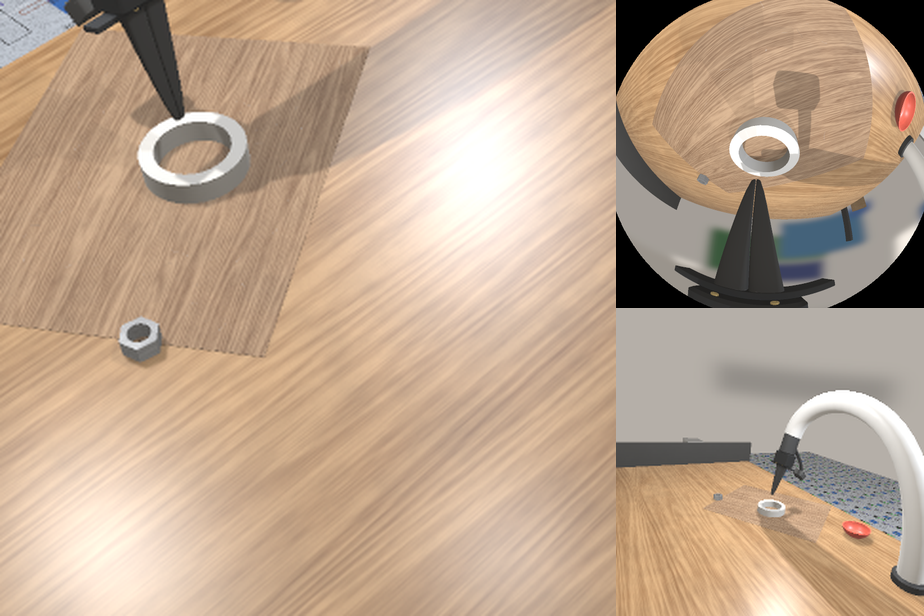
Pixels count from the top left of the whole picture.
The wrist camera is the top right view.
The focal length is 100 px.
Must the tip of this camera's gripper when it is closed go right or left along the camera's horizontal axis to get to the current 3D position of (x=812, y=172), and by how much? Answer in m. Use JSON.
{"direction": "right", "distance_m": 0.112}

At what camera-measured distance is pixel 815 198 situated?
0.332 meters

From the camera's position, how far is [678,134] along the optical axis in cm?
15.1

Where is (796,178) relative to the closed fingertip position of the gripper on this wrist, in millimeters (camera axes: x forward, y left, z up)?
(108, -80, -24)

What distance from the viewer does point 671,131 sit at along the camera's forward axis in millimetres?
144

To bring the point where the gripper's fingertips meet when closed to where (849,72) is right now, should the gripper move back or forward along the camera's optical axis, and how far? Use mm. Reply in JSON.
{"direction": "back", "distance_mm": 50}

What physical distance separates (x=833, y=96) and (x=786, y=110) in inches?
2.70

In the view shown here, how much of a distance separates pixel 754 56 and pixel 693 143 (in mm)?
188

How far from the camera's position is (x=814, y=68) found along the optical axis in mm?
81

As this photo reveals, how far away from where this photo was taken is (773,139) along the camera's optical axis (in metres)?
0.157

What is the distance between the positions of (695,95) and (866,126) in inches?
11.08

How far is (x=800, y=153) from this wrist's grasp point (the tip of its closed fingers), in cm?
9.5

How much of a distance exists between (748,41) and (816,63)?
80 mm

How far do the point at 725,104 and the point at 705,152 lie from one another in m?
0.121

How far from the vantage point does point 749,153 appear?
180 millimetres

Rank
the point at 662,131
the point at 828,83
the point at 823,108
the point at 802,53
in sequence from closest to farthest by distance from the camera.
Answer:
the point at 802,53 → the point at 828,83 → the point at 823,108 → the point at 662,131

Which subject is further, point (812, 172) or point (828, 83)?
point (812, 172)

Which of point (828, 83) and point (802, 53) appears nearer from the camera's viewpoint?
point (802, 53)

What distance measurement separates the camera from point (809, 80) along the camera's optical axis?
0.304 feet

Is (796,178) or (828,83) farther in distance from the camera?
(796,178)

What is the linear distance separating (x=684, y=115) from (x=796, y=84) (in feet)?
0.588

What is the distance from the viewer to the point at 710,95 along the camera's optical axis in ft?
0.350

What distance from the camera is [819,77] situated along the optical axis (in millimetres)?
87

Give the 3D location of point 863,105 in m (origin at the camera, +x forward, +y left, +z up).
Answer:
(0.098, -0.143, 0.075)

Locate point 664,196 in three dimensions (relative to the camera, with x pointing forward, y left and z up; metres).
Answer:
(0.413, 0.773, -0.313)

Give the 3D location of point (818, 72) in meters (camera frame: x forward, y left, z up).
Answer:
(0.083, -0.057, 0.095)

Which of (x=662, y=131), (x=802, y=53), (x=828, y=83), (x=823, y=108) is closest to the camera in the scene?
(x=802, y=53)
